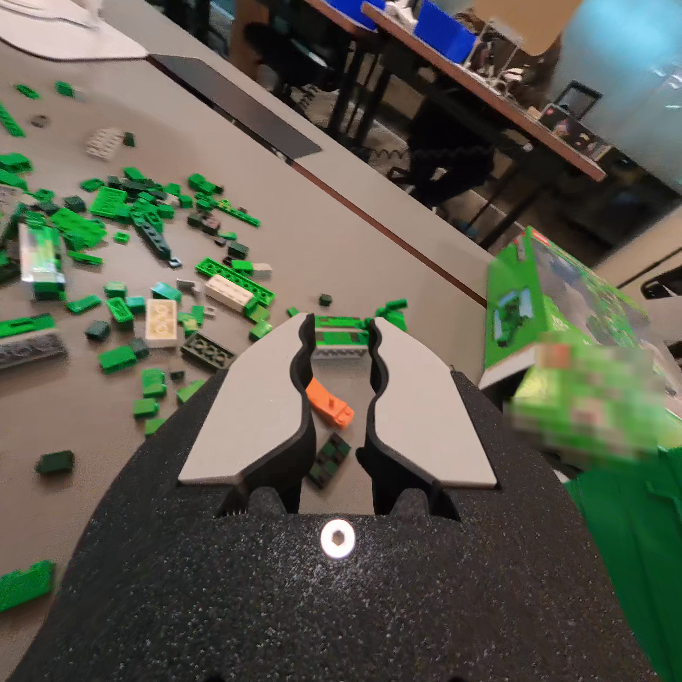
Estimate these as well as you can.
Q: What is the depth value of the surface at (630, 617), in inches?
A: Approximately 5.4 inches.
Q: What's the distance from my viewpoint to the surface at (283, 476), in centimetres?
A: Estimated at 6.9 centimetres.
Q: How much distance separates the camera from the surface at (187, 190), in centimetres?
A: The depth is 28.2 centimetres.
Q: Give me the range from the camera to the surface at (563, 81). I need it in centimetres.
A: Looks like 250.7 centimetres.
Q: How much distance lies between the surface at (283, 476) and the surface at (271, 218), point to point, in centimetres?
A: Close to 29.9 centimetres.
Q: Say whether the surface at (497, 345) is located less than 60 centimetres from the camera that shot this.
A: Yes
